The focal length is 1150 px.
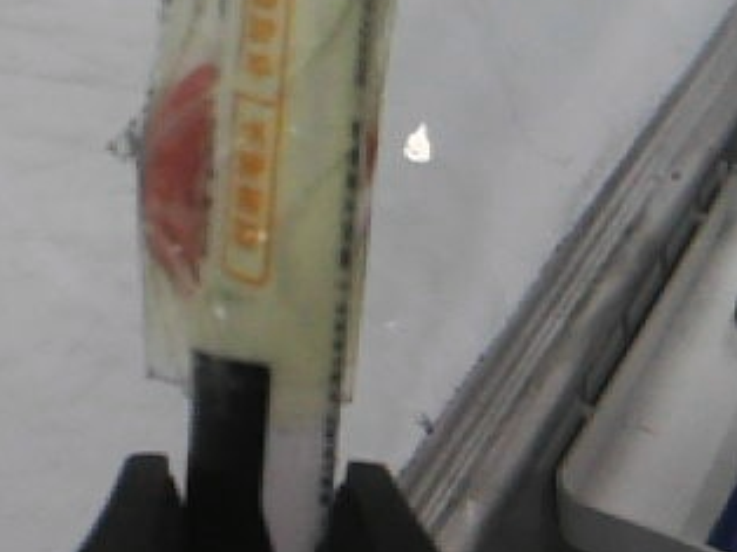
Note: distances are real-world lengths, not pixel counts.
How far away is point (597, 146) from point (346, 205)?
0.671 ft

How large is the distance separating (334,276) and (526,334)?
0.15 m

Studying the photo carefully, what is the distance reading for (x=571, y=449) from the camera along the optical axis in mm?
404

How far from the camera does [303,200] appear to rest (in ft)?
0.31

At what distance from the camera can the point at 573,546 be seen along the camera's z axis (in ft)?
1.43

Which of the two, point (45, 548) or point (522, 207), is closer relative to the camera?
point (45, 548)

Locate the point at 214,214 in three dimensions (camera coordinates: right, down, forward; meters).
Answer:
(-0.013, -0.005, 0.096)

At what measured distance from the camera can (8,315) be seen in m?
0.19

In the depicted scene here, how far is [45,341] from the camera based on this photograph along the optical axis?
0.19 metres

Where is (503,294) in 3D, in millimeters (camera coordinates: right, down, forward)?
(28, 4, 244)

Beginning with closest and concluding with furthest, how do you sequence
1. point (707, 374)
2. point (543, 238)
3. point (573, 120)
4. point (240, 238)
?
point (240, 238) → point (543, 238) → point (573, 120) → point (707, 374)

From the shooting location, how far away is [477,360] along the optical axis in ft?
0.76

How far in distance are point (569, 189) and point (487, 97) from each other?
29 mm

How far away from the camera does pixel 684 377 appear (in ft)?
1.50

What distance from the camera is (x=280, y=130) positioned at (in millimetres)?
94

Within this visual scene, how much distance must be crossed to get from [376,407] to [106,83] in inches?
3.22

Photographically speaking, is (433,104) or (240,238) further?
(433,104)

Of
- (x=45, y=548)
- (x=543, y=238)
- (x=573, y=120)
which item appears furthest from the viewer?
(x=573, y=120)

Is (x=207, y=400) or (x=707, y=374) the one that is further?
(x=707, y=374)

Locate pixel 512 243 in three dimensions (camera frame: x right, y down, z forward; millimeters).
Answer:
(31, -7, 254)

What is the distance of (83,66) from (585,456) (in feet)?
0.82

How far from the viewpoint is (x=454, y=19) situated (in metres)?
0.28
